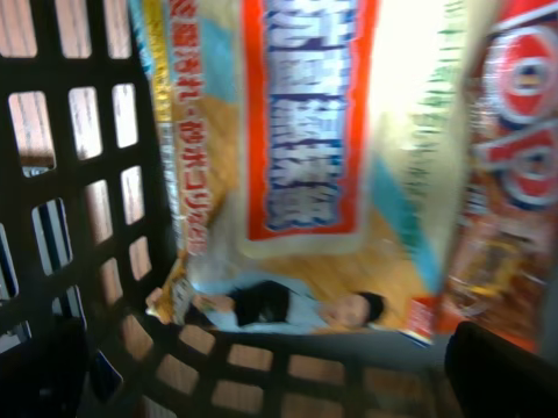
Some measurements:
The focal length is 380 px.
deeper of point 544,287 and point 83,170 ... Point 544,287.
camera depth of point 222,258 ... 134 mm.
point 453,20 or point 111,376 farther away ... Point 111,376.
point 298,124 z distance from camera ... 125 mm.
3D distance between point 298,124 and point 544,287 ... 126 mm.
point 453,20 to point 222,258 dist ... 105 mm.
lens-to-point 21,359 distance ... 73 mm.
